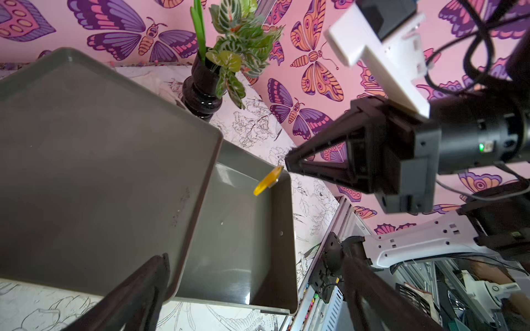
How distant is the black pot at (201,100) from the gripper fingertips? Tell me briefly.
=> 42.9 centimetres away.
